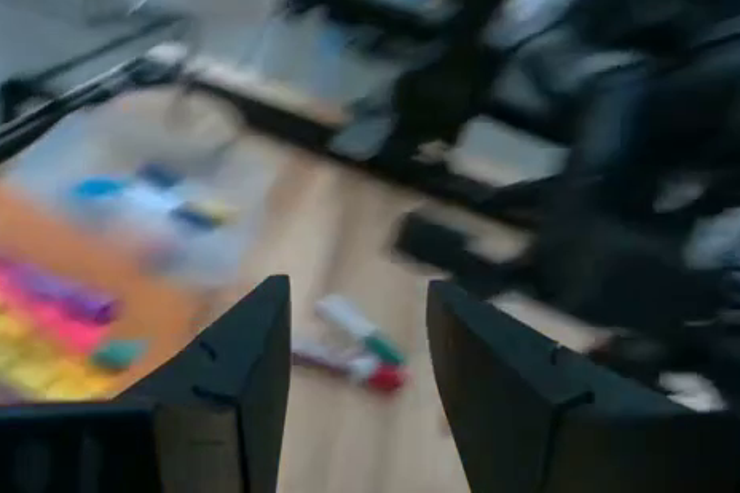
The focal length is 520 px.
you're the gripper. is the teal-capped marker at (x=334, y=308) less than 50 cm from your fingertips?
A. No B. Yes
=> B
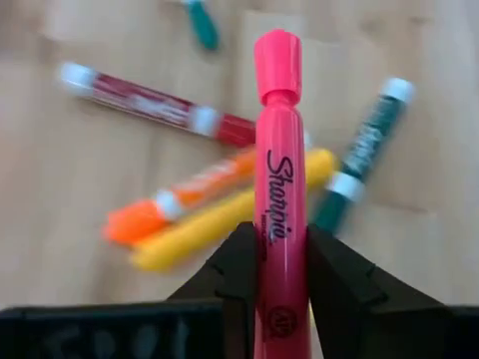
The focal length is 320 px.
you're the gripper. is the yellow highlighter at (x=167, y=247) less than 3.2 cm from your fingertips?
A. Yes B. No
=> B
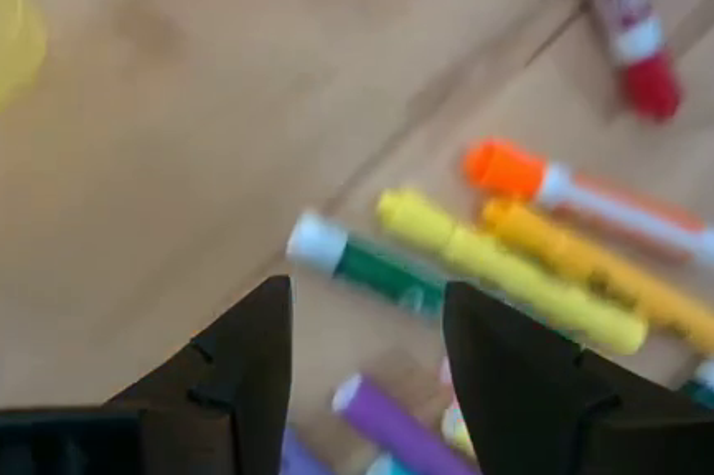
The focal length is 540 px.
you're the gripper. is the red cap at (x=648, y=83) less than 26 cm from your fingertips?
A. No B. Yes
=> B
